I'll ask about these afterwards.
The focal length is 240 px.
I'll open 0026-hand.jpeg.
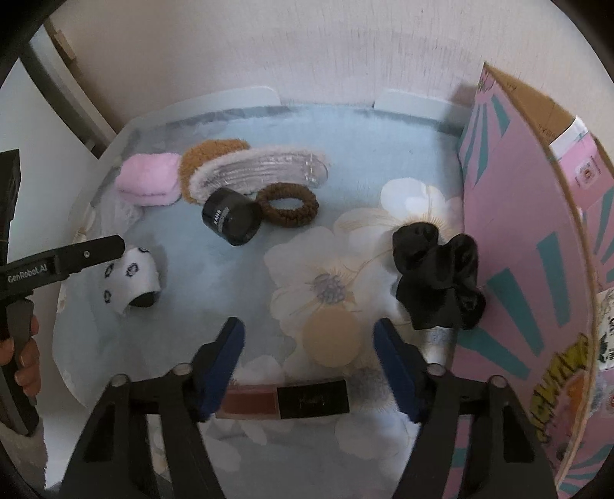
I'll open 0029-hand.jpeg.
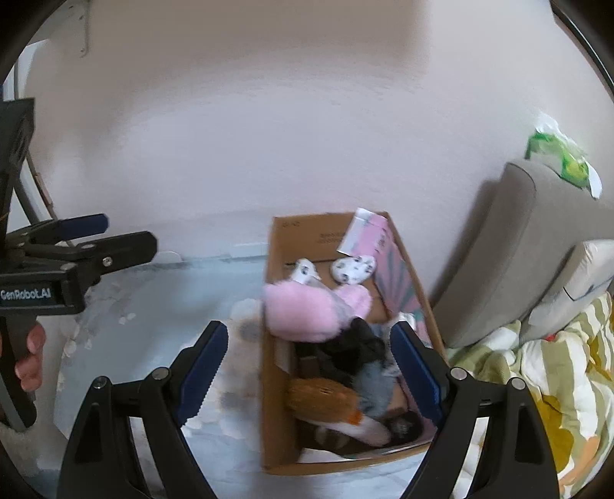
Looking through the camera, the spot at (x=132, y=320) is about 30.8 cm away.
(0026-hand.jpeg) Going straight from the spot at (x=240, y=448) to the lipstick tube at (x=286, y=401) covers 6.1 cm.
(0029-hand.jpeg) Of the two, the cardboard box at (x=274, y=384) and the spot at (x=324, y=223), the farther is the spot at (x=324, y=223).
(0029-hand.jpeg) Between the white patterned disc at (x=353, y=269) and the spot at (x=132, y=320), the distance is 37.1 cm.
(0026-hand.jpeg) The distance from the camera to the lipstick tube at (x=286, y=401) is 11.3 cm.
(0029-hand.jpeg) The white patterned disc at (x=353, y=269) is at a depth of 34.1 cm.
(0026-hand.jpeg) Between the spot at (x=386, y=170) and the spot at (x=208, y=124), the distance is 22.6 cm.
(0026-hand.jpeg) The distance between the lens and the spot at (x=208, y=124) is 24.8 cm.
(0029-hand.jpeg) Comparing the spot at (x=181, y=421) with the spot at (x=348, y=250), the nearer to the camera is the spot at (x=181, y=421).
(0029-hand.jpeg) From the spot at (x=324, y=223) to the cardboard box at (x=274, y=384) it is 24.6 cm.
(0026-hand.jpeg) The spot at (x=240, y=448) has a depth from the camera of 11.9 cm.
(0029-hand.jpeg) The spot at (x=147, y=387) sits 6.3 cm from the camera.
